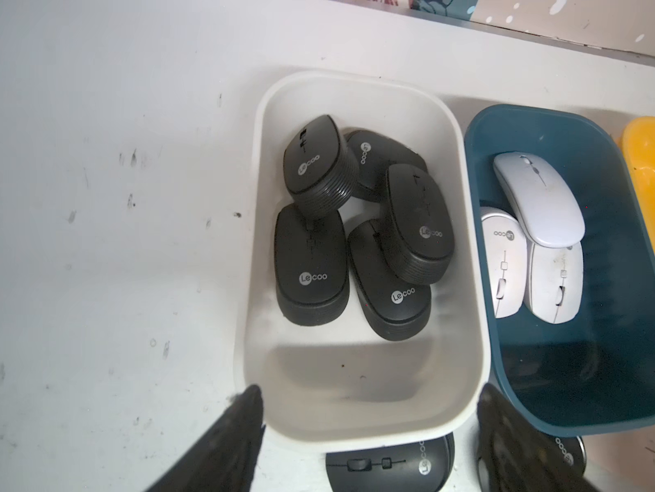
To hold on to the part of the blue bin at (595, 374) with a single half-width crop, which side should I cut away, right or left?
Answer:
left
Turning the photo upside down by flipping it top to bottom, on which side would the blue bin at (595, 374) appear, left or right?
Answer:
right
